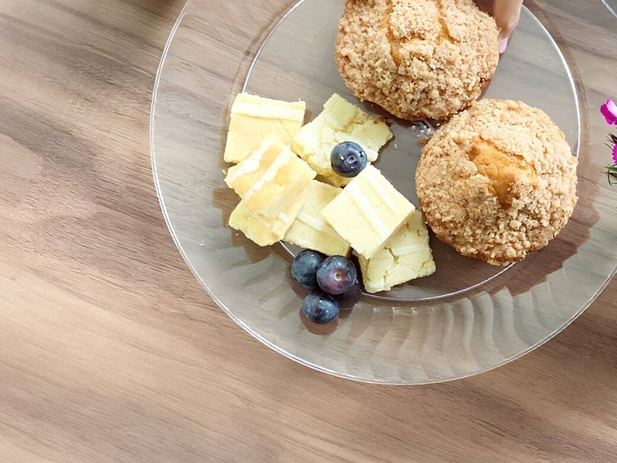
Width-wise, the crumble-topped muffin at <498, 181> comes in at 0.073 m.
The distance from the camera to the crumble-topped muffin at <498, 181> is 0.449 m.
